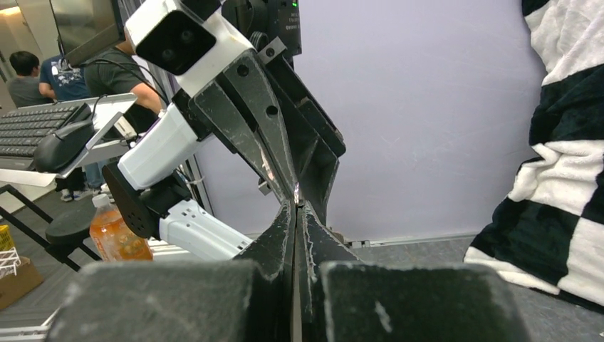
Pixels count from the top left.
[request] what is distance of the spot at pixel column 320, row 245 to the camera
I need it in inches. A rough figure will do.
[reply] About 4 in.
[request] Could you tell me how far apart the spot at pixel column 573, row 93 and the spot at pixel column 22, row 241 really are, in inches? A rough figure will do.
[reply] About 149 in.
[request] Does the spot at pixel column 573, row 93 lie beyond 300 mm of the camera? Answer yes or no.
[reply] Yes.
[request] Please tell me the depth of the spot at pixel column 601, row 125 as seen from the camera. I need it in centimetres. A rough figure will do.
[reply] About 44 cm.
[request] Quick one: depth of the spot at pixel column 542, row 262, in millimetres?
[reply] About 504 mm.
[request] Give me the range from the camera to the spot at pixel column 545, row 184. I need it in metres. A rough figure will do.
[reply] About 0.51 m.
